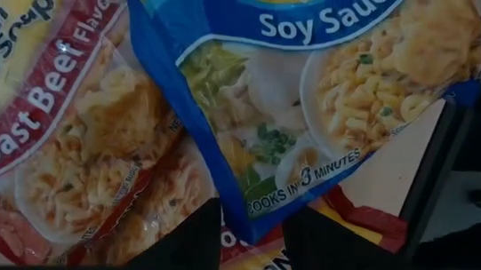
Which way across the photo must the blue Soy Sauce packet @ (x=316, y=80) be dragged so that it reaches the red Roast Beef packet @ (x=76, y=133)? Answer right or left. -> left
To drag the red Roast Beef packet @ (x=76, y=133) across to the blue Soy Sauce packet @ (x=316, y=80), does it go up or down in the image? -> up
